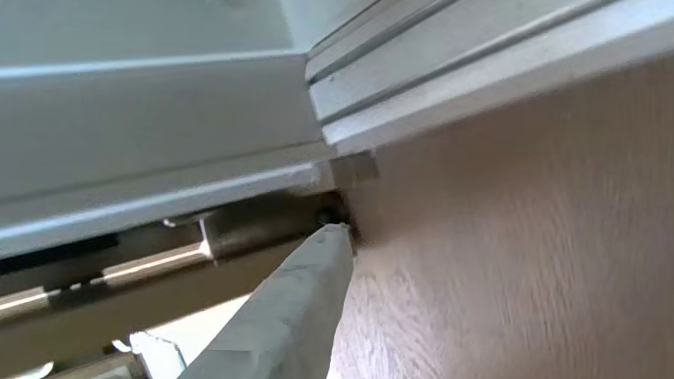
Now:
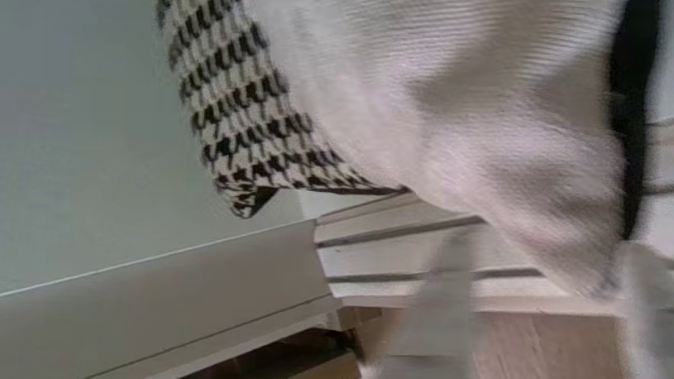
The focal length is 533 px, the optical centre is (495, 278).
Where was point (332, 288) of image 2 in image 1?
[325, 132]
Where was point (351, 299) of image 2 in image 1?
[345, 144]
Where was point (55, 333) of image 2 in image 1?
[8, 140]
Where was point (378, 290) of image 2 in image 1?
[377, 115]
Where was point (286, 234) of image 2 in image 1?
[272, 65]
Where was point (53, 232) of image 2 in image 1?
out of view
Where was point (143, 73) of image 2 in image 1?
out of view
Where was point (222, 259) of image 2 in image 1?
[200, 83]
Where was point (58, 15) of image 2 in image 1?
out of view
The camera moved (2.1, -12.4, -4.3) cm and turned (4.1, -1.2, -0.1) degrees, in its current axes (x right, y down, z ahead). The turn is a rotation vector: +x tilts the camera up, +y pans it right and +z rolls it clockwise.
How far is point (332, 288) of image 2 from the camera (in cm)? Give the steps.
Same point in image 1: (325, 132)
Lens distortion: small
Without the rotation = (325, 132) rotated by (-4.1, 1.2, 0.1) degrees = (340, 173)
Disparity in y = 173 - 288 = -115 px
Pixels from centre = 173 - 278 = -105 px
Depth = (focal length * move down - pixels from centre * move ahead) / disparity = (533 * (-12.4) - (-105) * (-4.3)) / (-115) = (-6609.2 - 451.5) / (-115) = -7060.7 / (-115) = 61.4 cm
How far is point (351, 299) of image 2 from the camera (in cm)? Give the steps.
Same point in image 1: (345, 144)
Lens distortion: small
Without the rotation = (345, 144) rotated by (-4.1, 1.2, 0.1) degrees = (359, 184)
Disparity in y = 184 - 299 = -115 px
Pixels from centre = 184 - 278 = -94 px
Depth = (focal length * move down - pixels from centre * move ahead) / disparity = (533 * (-12.4) - (-94) * (-4.3)) / (-115) = (-6609.2 - 404.2) / (-115) = -7013.4 / (-115) = 61.0 cm
